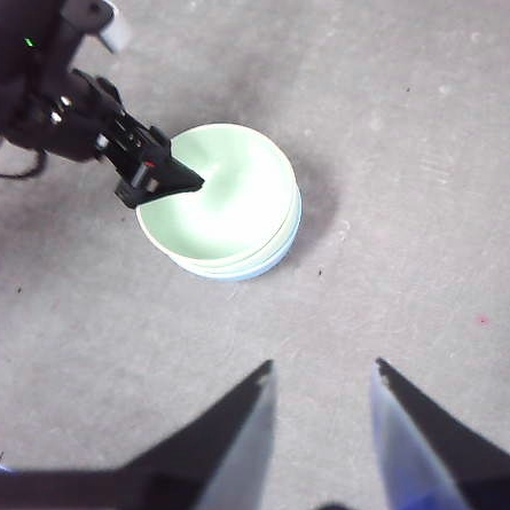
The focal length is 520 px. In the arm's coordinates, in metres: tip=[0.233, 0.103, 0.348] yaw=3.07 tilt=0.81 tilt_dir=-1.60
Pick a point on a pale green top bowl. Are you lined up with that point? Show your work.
Pale green top bowl: pixel (220, 224)
Spot straight below the gripper: (334, 471)
Error right in the image ≈ -0.108 m
Error up in the image ≈ 0.213 m
Image right, in the arm's axes = (cos(yaw), sin(yaw)) = (cos(3.07), sin(3.07)) = (-0.997, 0.072)
Image up, in the arm's axes = (-sin(yaw), cos(yaw)) = (-0.072, -0.997)
Move = error right × image right + error up × image up = -0.108 × (-0.997, 0.072) + 0.213 × (-0.072, -0.997) = (0.092, -0.220) m
Target = tip + move = (0.233, 0.103) + (0.092, -0.220) = (0.325, -0.117) m
Distance to move = √(0.092² + (-0.220)²) = 0.238 m
Lined up (within 0.02 m)? 0.238 ≥ 0.02, so no
